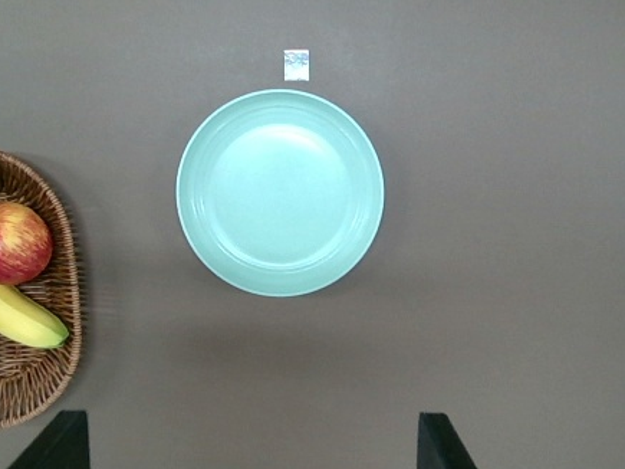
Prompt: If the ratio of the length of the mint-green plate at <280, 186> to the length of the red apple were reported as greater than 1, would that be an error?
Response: No.

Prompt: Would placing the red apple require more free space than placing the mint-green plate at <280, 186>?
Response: No.

